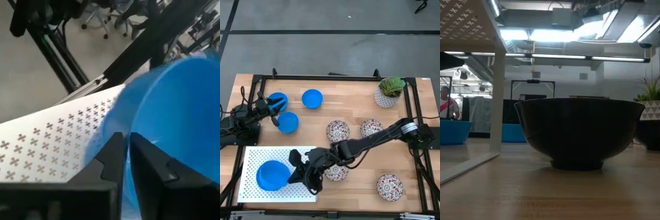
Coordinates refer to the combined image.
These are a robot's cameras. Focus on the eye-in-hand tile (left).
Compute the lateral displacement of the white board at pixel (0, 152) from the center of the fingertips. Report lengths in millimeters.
95 millimeters left

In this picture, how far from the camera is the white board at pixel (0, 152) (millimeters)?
Approx. 159 millimeters

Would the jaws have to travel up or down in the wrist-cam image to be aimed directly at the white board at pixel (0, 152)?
Down

